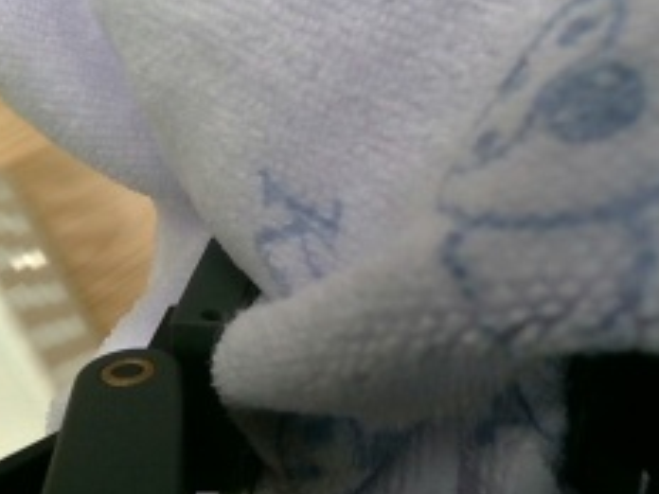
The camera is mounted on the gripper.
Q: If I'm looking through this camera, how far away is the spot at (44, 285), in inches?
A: Approx. 8.9 inches
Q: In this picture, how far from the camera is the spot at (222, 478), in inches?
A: Approx. 3.0 inches
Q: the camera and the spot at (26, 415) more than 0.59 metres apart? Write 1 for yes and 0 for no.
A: 0
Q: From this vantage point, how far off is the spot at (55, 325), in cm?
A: Approx. 21.2 centimetres
